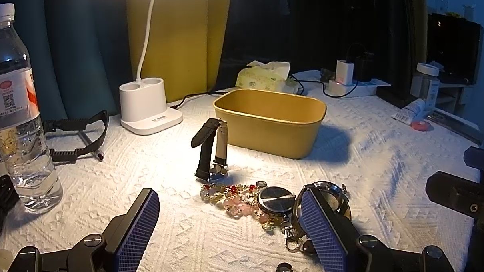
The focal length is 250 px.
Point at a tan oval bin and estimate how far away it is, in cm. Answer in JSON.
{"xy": [274, 123], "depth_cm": 31.5}
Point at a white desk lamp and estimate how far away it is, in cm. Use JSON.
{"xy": [143, 97], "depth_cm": 42.0}
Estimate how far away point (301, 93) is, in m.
0.57
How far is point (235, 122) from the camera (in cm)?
34.8
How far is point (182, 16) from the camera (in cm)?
46.5
